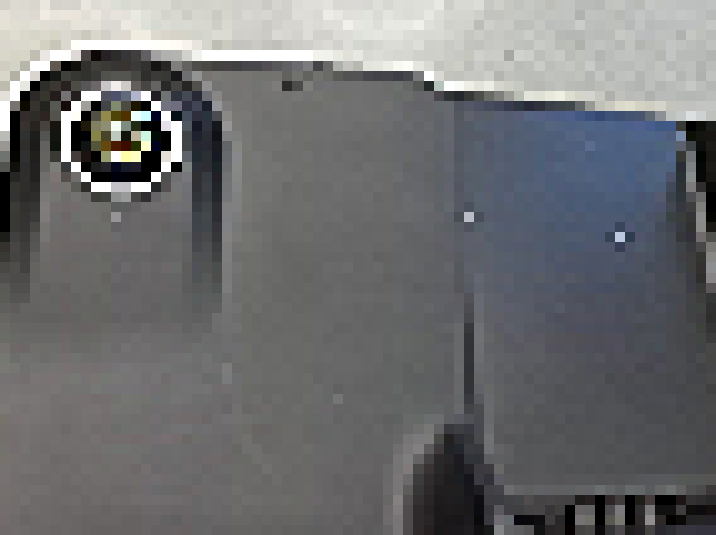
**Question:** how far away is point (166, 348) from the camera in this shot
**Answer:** about 43.6cm

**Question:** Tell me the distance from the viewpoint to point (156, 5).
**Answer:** about 76.9cm

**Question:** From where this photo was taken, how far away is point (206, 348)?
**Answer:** about 43.9cm

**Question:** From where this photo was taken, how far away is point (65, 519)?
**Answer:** about 41.4cm

